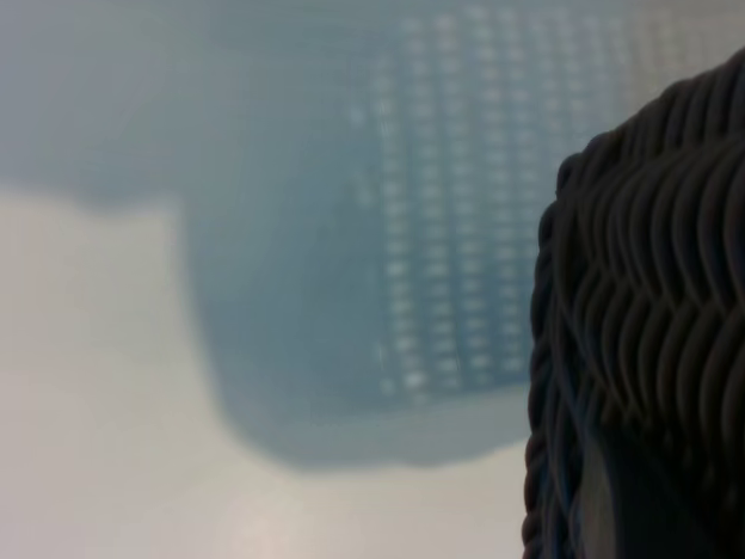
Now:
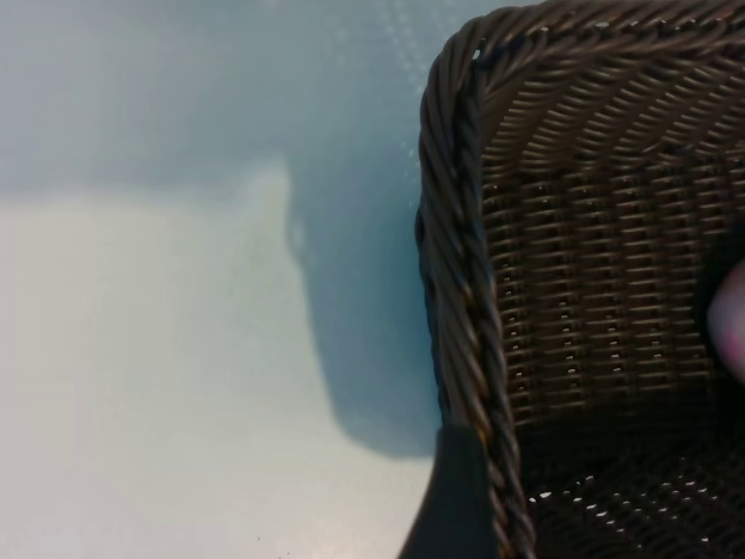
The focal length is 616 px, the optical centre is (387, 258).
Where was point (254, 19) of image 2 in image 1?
out of view
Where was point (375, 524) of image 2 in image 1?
[432, 543]
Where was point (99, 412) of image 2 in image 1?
[150, 388]
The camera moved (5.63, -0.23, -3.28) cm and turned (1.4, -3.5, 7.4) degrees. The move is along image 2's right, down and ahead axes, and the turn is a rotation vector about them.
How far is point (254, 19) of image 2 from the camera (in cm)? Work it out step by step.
Same point in image 1: out of view, so can't triangulate
Estimated depth ≈ 27.5 cm
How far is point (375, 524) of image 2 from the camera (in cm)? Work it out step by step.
Same point in image 1: (432, 543)
Lens distortion: small
With the camera's turn undone = (432, 543) rotated by (-1.4, 3.5, -7.4) degrees = (509, 553)
Disparity in x = 509 - 375 = 134 px
Pixels from centre = 509 - 387 = 122 px
Depth = (focal length * move right - pixels from centre * move ahead) / disparity = (616 * 5.63 - 122 * (-3.28)) / 134 = (3468.08 - (-400.16)) / 134 = 3868.24 / 134 = 28.9 cm
